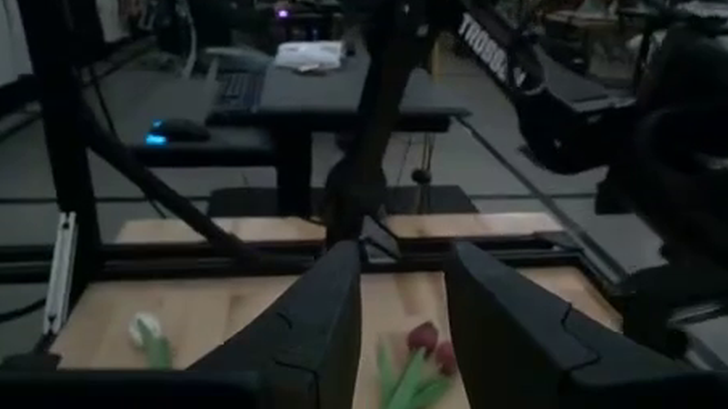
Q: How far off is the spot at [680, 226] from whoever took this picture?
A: About 31.9 centimeters.
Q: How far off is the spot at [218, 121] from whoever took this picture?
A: About 113.4 centimeters.
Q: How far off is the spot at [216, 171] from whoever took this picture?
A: About 107.8 centimeters.
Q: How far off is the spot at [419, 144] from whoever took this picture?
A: About 149.5 centimeters.
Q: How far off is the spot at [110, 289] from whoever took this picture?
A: About 70.5 centimeters.
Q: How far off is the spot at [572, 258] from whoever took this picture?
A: About 80.9 centimeters.
